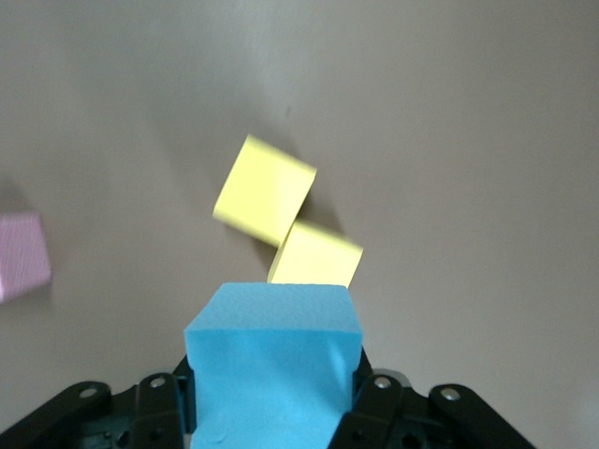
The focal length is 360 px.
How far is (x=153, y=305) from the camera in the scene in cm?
34.7

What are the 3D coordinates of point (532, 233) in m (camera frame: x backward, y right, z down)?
(-0.372, 0.237, 0.005)

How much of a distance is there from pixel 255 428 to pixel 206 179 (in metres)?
0.254

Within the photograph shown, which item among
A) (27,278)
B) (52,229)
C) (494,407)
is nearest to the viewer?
(27,278)

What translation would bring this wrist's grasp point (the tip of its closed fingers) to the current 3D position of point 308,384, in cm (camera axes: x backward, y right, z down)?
(4.7, 1.2, -1.1)

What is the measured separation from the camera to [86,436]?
0.331 feet

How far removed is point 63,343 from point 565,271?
0.514 m

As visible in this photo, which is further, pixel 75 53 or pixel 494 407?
pixel 494 407

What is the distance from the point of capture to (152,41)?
12.37 inches

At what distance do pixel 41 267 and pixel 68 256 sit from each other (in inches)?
0.87

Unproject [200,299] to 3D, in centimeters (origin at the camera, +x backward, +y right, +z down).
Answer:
(-35.0, -9.8, 6.9)

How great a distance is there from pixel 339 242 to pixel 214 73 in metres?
0.187

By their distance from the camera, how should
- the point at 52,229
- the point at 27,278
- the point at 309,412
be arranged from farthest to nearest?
the point at 52,229
the point at 27,278
the point at 309,412

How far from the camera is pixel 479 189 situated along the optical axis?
1.183ft

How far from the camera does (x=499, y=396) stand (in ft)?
1.296

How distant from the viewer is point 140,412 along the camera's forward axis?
0.315 ft

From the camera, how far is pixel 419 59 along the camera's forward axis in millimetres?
337

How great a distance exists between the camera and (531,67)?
0.348 metres

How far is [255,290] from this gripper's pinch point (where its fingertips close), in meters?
0.038

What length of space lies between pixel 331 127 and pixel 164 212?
0.175 metres

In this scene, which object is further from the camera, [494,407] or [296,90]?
[494,407]

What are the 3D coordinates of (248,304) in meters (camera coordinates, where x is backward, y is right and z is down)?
(-0.139, -0.021, 0.029)

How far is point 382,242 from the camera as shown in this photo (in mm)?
359

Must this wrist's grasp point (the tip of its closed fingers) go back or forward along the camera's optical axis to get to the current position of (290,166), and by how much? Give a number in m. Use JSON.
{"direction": "forward", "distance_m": 0.117}

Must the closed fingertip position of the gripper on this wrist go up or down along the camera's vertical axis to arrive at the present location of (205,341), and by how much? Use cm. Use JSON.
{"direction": "up", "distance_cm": 2.6}

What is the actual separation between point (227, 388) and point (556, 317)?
40.5 cm
